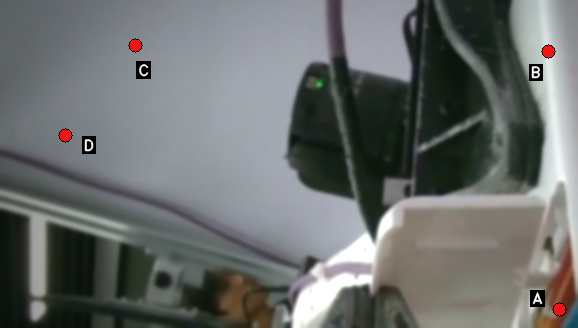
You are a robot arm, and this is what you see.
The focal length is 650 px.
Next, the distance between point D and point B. 0.797 metres
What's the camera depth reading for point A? 0.118 metres
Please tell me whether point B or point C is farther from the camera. Point C
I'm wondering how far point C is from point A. 0.719 metres
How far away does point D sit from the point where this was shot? 0.866 metres
